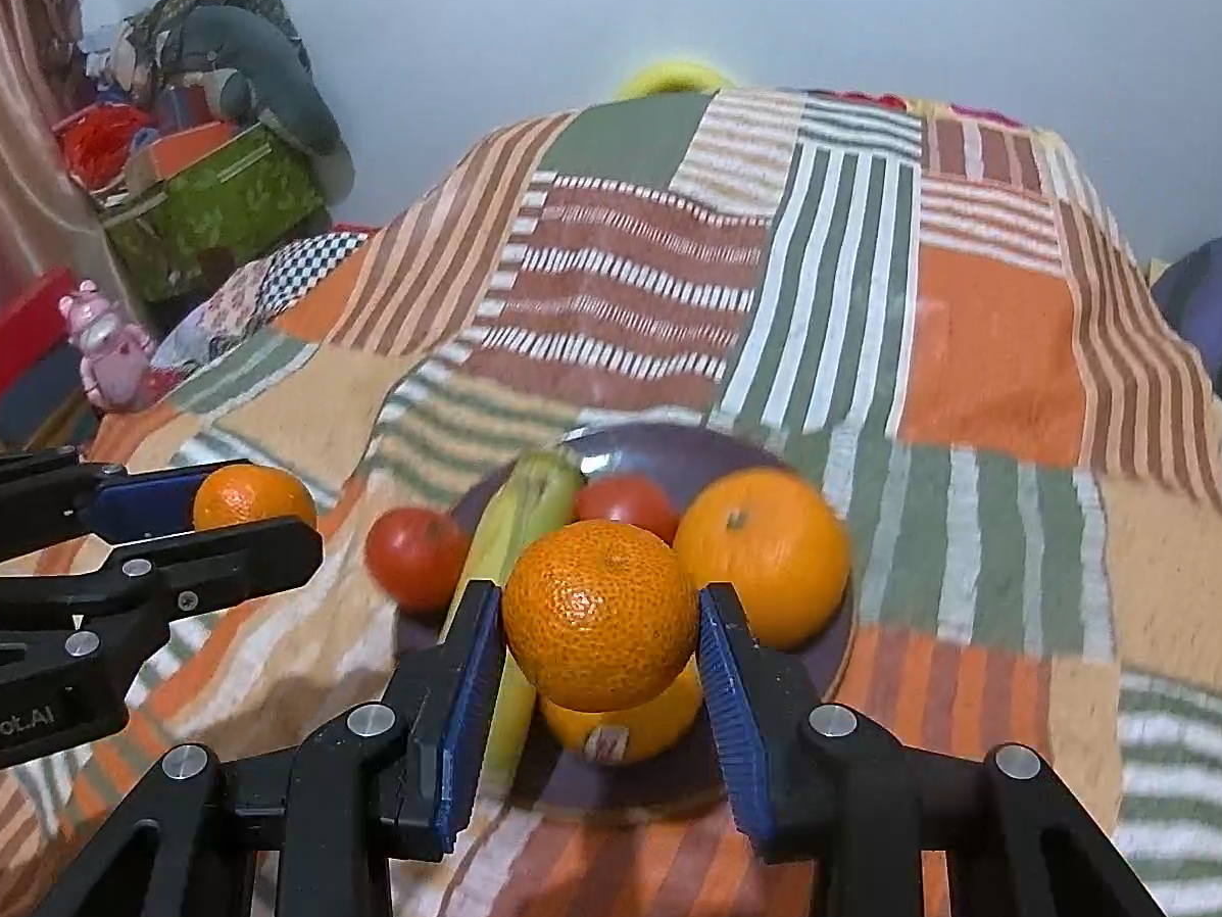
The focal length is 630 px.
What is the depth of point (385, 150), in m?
1.40
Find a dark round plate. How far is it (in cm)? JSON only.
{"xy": [683, 461], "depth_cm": 29.9}
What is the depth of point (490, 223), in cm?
47.7
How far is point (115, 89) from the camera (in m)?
1.13
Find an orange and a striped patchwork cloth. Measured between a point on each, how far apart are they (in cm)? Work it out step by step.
Orange: pixel (598, 604), depth: about 10.3 cm
Striped patchwork cloth: pixel (910, 299), depth: about 35.8 cm
Offset across the image: about 23.4 cm
Depth offset = 35.8 - 10.3 = 25.5 cm
Distance = sqrt(offset across the image^2 + depth offset^2) = sqrt(23.4^2 + 25.5^2) = 34.6 cm
